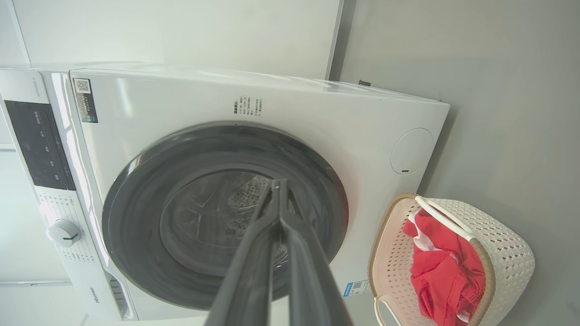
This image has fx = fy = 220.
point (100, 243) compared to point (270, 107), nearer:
point (270, 107)
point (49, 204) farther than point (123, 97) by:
2.9 in
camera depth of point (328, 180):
17.8 in
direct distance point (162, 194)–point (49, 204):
9.8 in
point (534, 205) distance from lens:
13.2 in
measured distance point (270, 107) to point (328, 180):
7.1 in
